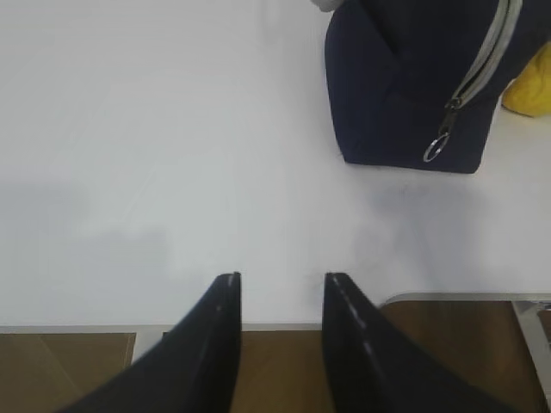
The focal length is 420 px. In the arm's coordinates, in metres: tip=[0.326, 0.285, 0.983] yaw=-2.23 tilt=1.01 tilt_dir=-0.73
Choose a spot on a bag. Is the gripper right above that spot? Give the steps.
Bag: at (405, 77)
Where the gripper would land: below the picture
Gap right in the picture: about 0.097 m
Gap up in the picture: about 0.209 m
Picture right, in the arm's axes = (cos(yaw), sin(yaw)) = (cos(-2.23), sin(-2.23)) = (-0.612, -0.790)
Picture up, in the arm's axes = (-sin(yaw), cos(yaw)) = (0.790, -0.612)
Move = gap right * picture right + gap up * picture up = 0.097 * (-0.612, -0.790) + 0.209 * (0.790, -0.612) = (0.106, -0.205) m
Goal = tip + move = (0.326, 0.285) + (0.106, -0.205) = (0.432, 0.080) m
Distance to move = sqrt(0.106^2 + (-0.205)^2) = 0.231 m
Lined up (within 0.02 m)? 0.231 >= 0.02, so no
